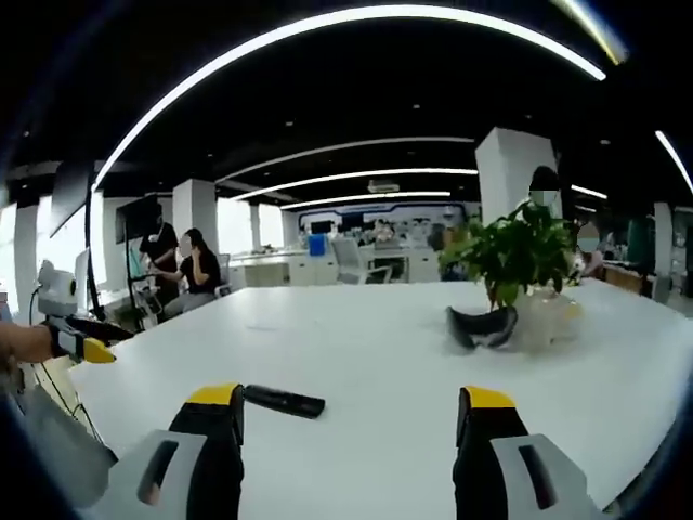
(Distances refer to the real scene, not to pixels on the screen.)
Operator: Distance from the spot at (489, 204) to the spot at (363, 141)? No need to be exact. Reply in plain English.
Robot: The spot at (363, 141) and the spot at (489, 204) sit about 2.1 metres from each other.
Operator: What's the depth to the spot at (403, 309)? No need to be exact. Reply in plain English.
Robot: Looking through the camera, the spot at (403, 309) is about 0.8 metres away.
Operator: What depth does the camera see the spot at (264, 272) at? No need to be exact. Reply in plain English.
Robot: Seen from the camera, the spot at (264, 272) lies at a depth of 3.2 metres.
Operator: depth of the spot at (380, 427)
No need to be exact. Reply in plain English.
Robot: From the viewpoint of this photo, the spot at (380, 427) is 0.3 metres away.
